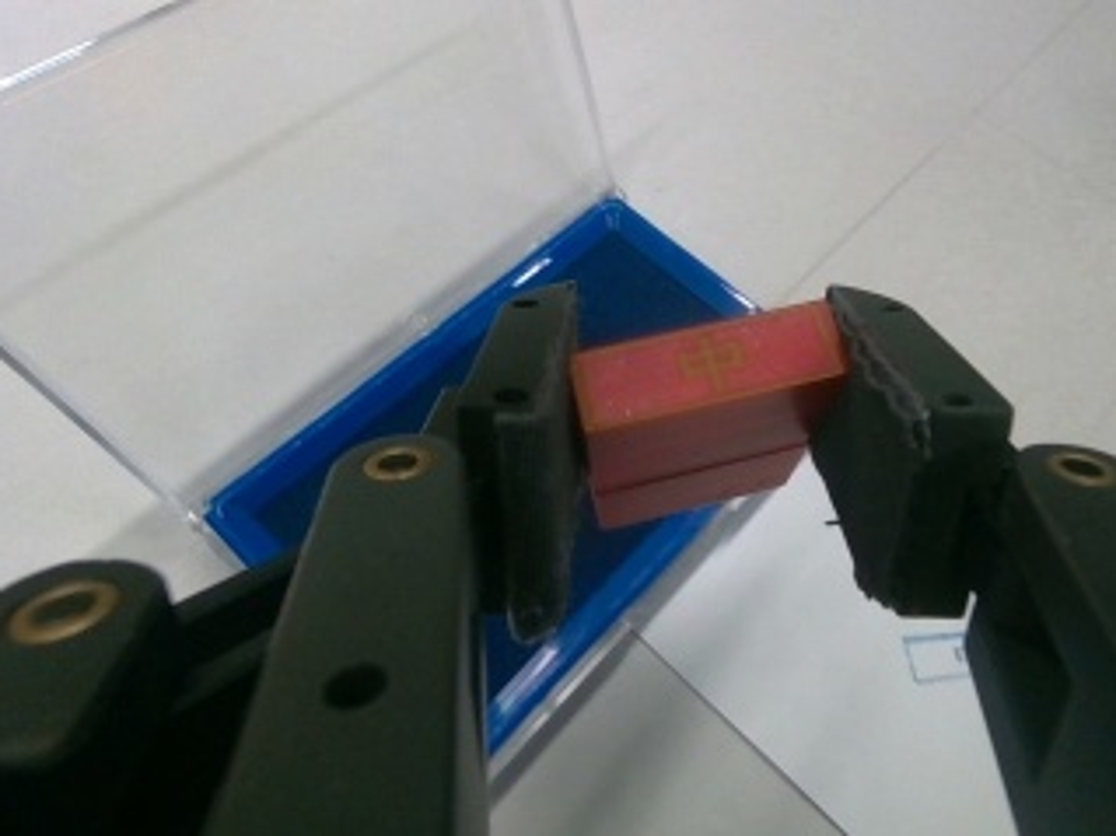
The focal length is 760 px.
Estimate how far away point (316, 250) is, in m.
0.205
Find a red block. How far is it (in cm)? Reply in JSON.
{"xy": [704, 397], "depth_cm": 8.1}
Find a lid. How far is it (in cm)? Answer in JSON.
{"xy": [306, 218], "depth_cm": 19.9}
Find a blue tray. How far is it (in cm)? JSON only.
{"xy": [648, 288], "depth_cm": 20.4}
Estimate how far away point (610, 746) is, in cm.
16.4
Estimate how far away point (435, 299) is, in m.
0.213
